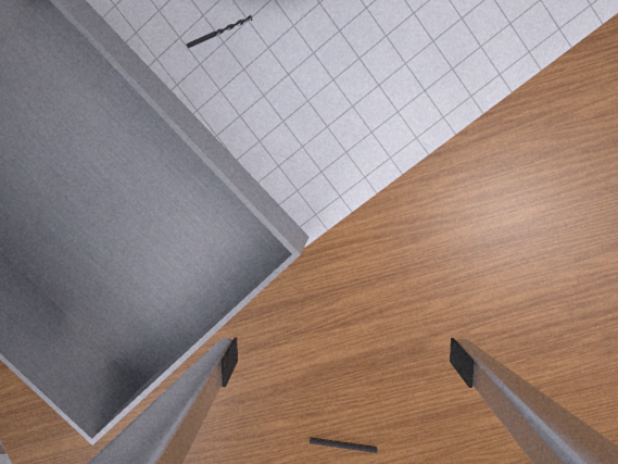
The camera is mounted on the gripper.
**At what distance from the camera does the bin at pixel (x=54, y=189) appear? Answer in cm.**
About 25.7 centimeters.

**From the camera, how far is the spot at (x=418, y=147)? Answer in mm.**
It's about 232 millimeters away.

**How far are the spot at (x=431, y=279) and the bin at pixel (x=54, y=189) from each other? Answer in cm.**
Roughly 29.5 centimeters.

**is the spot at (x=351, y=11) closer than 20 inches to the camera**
yes

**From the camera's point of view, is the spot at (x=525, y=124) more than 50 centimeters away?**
no

